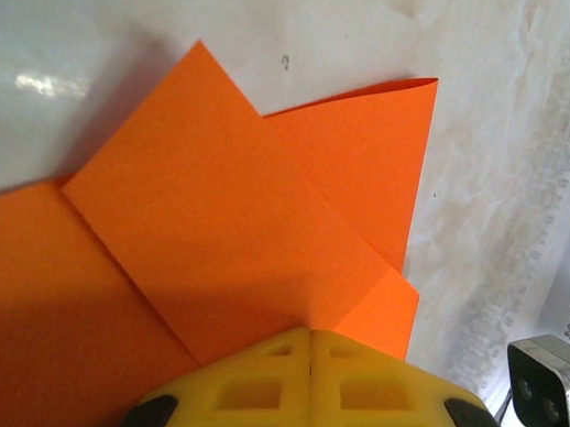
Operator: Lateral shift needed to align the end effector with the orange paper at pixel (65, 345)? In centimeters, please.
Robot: left by 2.9 cm
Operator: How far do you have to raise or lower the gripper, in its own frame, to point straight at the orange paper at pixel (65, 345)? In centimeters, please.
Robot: up by 3.3 cm
